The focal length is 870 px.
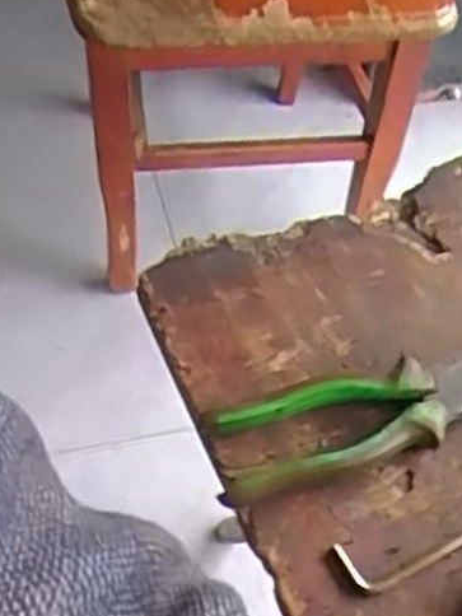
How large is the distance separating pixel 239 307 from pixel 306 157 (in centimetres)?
68.5

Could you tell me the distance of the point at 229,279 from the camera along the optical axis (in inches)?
21.41

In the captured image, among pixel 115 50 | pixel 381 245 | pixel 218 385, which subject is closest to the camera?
pixel 218 385

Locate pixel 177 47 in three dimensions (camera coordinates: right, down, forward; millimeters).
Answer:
(-58, -282, 1012)

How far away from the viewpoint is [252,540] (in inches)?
17.59

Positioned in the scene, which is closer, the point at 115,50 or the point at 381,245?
the point at 381,245

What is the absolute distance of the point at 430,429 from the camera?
1.521 feet

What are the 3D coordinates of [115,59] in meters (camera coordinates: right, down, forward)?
(-0.128, -0.273, 1.024)

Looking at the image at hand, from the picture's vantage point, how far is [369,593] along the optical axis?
42.6 cm

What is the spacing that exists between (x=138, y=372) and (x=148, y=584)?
1083mm

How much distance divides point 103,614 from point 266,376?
327 millimetres

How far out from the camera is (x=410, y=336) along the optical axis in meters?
0.52

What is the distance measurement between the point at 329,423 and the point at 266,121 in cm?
111.8

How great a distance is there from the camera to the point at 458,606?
42.6cm

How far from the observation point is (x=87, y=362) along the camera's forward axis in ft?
4.20

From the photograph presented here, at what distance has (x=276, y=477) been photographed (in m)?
0.45

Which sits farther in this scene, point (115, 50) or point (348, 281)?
point (115, 50)

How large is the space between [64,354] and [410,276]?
32.47 inches

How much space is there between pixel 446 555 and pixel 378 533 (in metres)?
0.04

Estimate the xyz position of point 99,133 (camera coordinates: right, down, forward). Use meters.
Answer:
(-0.159, -0.209, 1.108)

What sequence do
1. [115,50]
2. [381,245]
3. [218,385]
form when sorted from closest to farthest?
[218,385] → [381,245] → [115,50]

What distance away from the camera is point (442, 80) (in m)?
1.54
